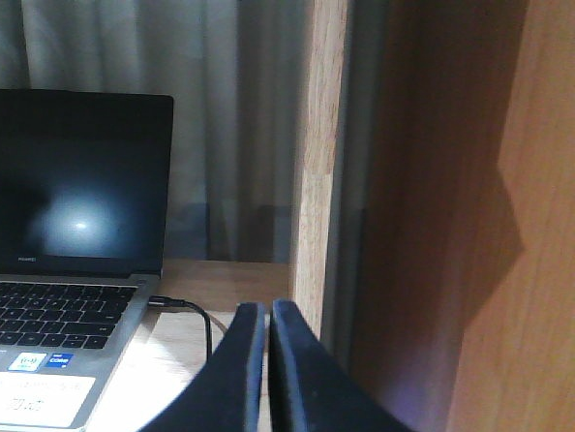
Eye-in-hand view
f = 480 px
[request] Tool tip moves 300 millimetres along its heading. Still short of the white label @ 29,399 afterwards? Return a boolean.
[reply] False
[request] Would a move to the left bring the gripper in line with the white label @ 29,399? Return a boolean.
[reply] True
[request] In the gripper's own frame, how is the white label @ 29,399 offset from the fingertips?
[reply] 173 millimetres left, 184 millimetres down, 186 millimetres forward
